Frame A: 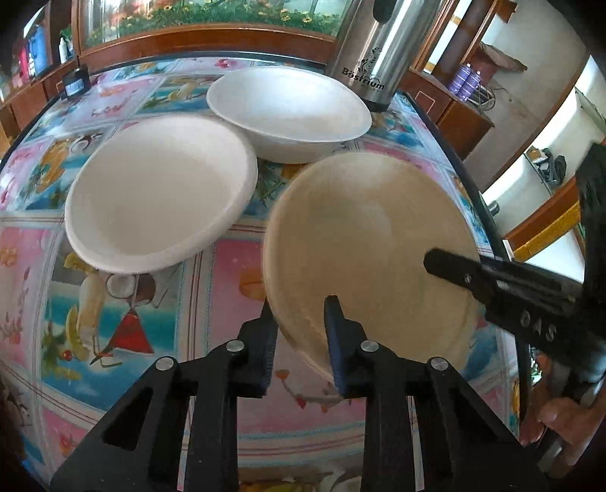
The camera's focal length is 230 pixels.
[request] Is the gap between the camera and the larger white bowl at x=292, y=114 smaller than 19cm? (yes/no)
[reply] no
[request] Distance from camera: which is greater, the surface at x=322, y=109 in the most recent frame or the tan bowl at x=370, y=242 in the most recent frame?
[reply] the surface at x=322, y=109 in the most recent frame
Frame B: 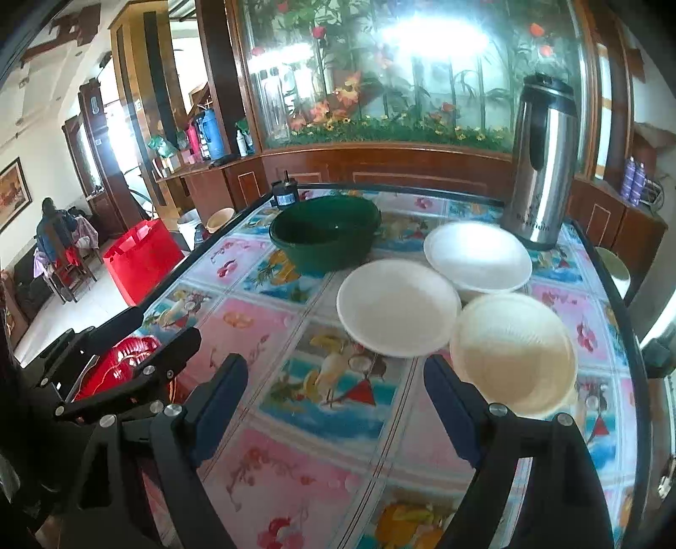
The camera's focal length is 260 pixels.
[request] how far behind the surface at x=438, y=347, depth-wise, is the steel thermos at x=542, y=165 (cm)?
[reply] 4.5cm
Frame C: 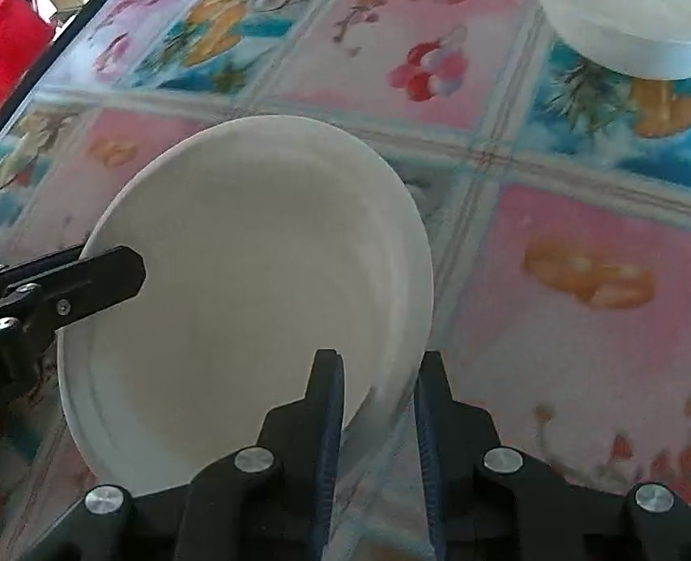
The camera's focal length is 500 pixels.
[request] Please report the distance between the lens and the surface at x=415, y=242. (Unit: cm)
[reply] 12.6cm
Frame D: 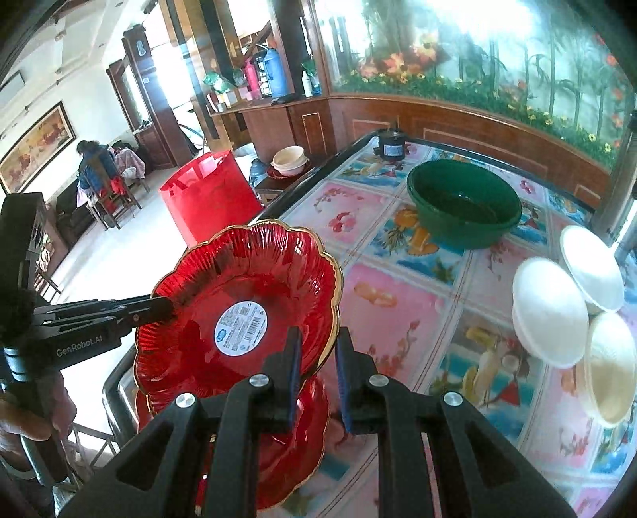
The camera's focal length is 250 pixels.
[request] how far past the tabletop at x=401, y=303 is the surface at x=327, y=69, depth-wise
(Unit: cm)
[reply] 75.9cm
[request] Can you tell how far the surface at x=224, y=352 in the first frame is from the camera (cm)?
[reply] 7.2cm
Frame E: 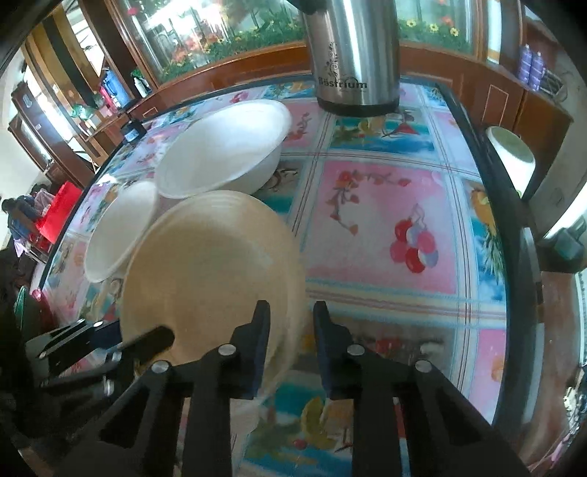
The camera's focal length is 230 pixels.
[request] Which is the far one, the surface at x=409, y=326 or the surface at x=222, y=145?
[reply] the surface at x=222, y=145
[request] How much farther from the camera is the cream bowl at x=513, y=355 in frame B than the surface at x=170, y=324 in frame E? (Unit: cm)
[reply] 8.4cm
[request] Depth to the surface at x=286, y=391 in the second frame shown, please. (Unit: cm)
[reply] 25.2cm
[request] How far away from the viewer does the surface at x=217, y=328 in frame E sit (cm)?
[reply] 15.1cm
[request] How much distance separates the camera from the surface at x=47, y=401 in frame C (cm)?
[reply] 23.0cm
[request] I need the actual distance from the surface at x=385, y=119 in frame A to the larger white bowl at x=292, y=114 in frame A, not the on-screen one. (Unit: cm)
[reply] 17.1cm
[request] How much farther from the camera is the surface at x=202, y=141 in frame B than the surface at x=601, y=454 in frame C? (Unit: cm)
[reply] 129.8cm
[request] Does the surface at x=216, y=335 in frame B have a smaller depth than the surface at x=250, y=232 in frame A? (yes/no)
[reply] no
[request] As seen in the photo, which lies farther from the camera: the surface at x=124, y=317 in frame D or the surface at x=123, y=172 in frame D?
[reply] the surface at x=123, y=172 in frame D
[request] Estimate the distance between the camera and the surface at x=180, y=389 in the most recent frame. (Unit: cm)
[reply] 6.1cm
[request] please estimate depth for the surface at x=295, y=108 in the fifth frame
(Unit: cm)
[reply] 29.5cm
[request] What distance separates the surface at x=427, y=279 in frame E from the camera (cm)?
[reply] 14.2cm
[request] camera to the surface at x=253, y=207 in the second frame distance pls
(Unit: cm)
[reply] 62.2cm
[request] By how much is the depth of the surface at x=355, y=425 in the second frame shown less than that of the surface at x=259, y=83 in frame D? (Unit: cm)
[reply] 112.9cm
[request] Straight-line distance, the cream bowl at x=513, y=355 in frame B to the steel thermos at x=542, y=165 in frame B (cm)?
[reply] 28.0cm
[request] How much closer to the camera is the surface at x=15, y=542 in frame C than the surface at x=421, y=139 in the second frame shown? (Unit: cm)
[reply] 83.4cm
